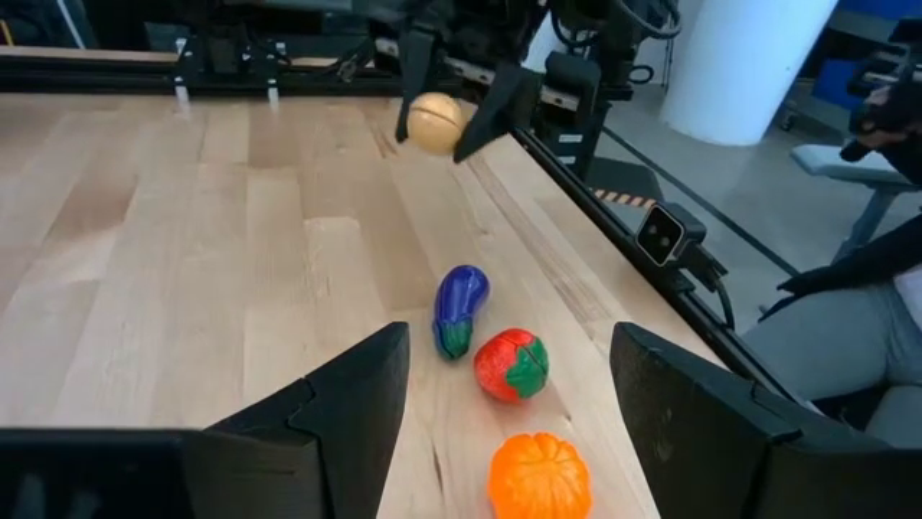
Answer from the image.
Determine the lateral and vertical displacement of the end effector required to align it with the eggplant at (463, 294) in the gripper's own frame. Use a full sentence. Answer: In the gripper's frame, pointing the fingers straight at the eggplant at (463, 294) calls for a shift of 0.012 m to the left and 0.075 m down.
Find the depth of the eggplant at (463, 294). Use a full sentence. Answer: The eggplant at (463, 294) sits 0.323 m from the camera.
